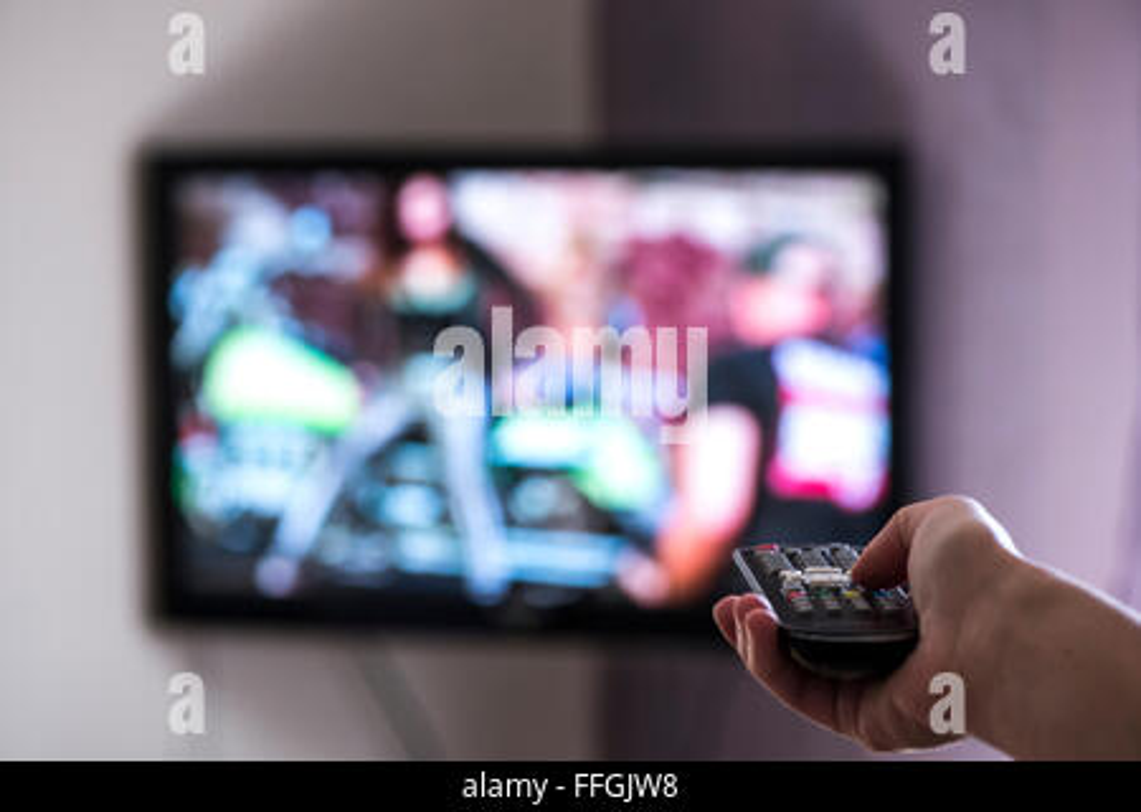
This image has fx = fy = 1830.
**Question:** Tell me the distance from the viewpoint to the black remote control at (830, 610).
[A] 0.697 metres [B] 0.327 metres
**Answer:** A

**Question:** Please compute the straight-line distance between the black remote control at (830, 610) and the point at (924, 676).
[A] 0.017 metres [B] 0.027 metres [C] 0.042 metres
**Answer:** C

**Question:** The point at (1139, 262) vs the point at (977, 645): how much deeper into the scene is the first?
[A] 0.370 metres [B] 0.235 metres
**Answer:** A

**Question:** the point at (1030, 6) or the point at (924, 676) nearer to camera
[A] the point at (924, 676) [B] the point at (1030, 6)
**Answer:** A

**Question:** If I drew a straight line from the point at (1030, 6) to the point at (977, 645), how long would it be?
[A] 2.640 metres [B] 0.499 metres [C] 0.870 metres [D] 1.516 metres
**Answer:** B

